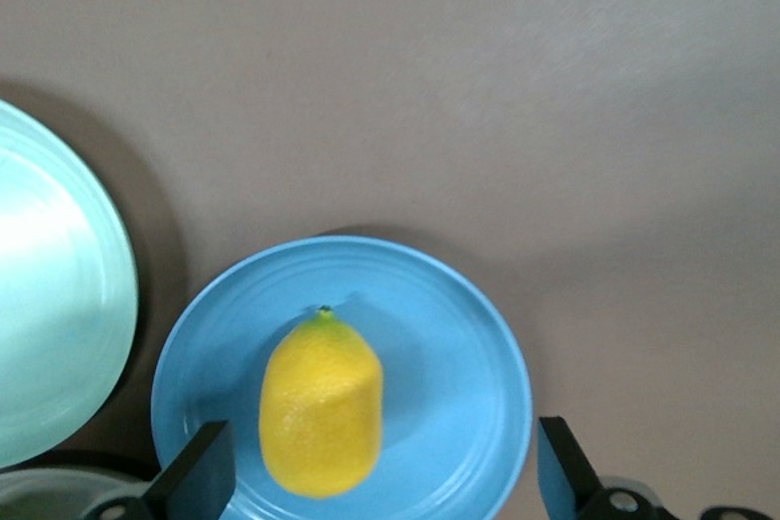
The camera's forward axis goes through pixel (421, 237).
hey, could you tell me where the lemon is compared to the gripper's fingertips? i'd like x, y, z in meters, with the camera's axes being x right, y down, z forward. (-0.034, 0.009, 0.065)
